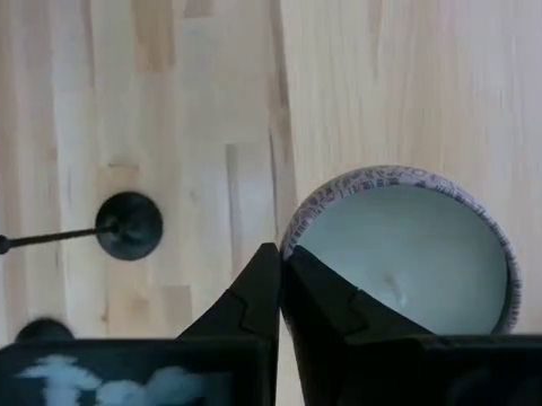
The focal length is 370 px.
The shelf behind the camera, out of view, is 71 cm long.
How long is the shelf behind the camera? 71 cm
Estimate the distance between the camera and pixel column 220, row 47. 35.7 centimetres
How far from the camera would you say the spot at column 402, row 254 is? 11.7 centimetres
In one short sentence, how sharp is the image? The image is somewhat soft and blurry.
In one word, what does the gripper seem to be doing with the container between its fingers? Grasping
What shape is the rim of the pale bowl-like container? Round
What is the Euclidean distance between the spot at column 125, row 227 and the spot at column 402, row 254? 29.5 centimetres
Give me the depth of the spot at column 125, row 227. 34.9 centimetres
